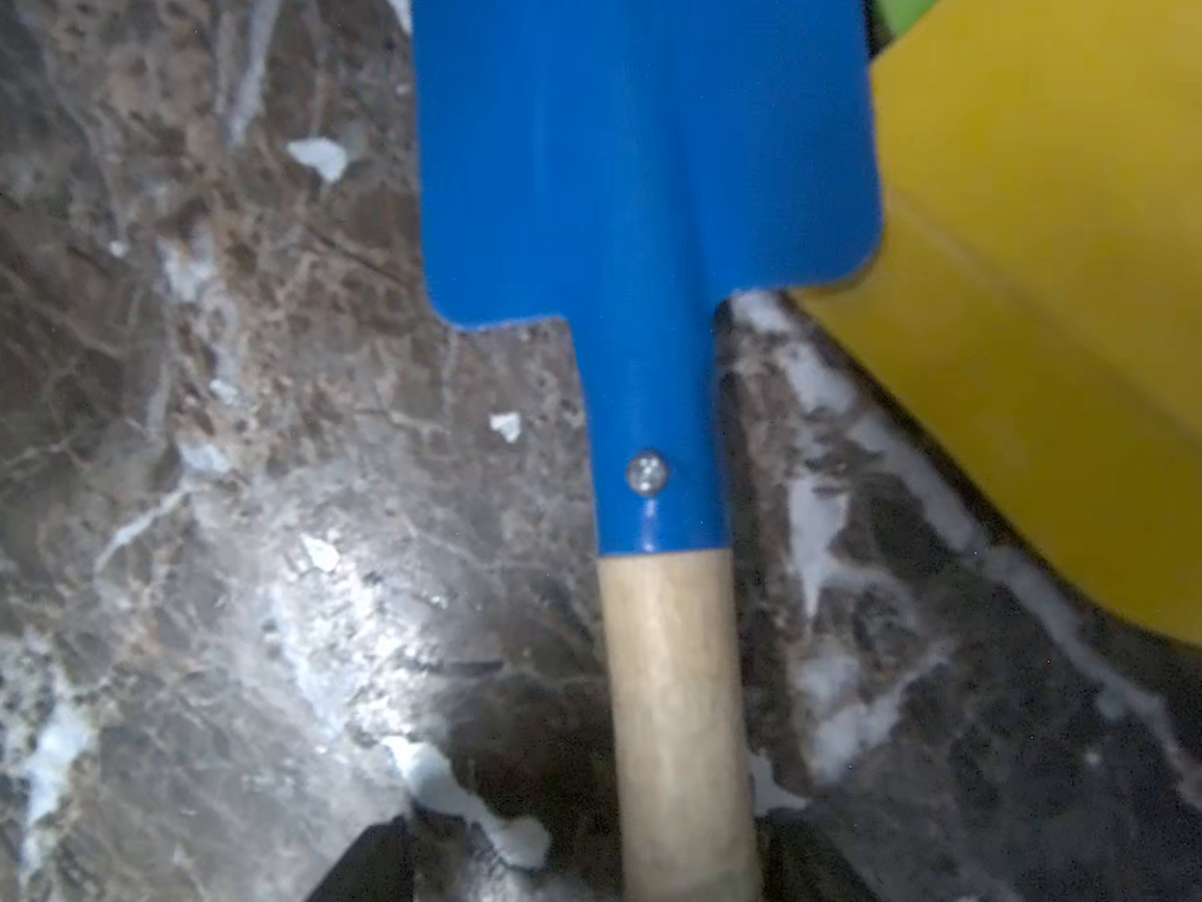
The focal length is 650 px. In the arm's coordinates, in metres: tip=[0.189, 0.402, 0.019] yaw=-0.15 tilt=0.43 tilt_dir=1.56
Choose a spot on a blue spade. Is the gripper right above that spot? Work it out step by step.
Blue spade: pixel (641, 133)
Going straight down, the gripper lands at: (588, 827)
Offset right in the image ≈ 0.006 m
Offset up in the image ≈ 0.091 m
Image right, in the arm's axes = (cos(yaw), sin(yaw)) = (cos(-0.15), sin(-0.15)) = (0.989, -0.149)
Image up, in the arm's axes = (-sin(yaw), cos(yaw)) = (0.149, 0.989)
Move = offset right · image right + offset up · image up = 0.006 · (0.989, -0.149) + 0.091 · (0.149, 0.989) = (0.019, 0.089) m
Goal = tip + move = (0.189, 0.402) + (0.019, 0.089) = (0.208, 0.491) m
Length of the move = √(0.019² + 0.089²) = 0.091 m
Lined up (within 0.02 m)? 0.091 ≥ 0.02, so no
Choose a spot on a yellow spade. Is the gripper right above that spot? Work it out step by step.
Yellow spade: pixel (1166, 285)
Going straight down, the gripper lands at: (588, 827)
Offset right in the image ≈ 0.065 m
Offset up in the image ≈ 0.072 m
Image right, in the arm's axes = (cos(yaw), sin(yaw)) = (cos(-0.15), sin(-0.15)) = (0.989, -0.149)
Image up, in the arm's axes = (-sin(yaw), cos(yaw)) = (0.149, 0.989)
Move = offset right · image right + offset up · image up = 0.065 · (0.989, -0.149) + 0.072 · (0.149, 0.989) = (0.075, 0.062) m
Goal = tip + move = (0.189, 0.402) + (0.075, 0.062) = (0.264, 0.464) m
Length of the move = √(0.075² + 0.062²) = 0.097 m
Lined up (within 0.02 m)? 0.097 ≥ 0.02, so no
